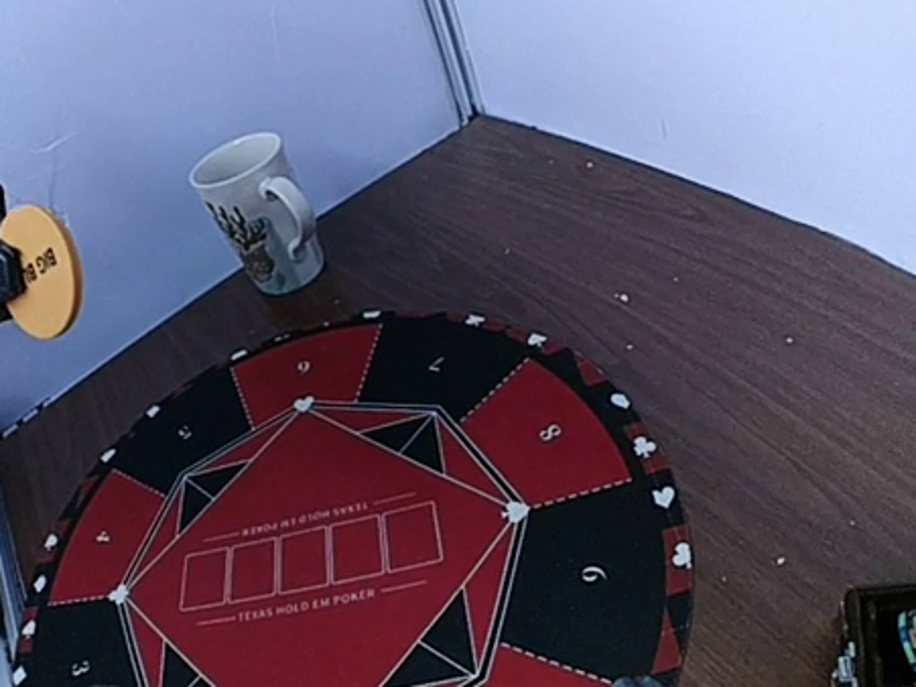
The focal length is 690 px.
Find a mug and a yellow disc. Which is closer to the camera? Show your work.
Mug: pixel (242, 179), depth ≈ 58.3 cm
Yellow disc: pixel (49, 301), depth ≈ 22.3 cm
Comparison: 22.3 < 58.3
Closer to the camera: yellow disc
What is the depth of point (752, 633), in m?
0.311
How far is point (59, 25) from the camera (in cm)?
56.8
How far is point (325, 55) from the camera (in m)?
0.743
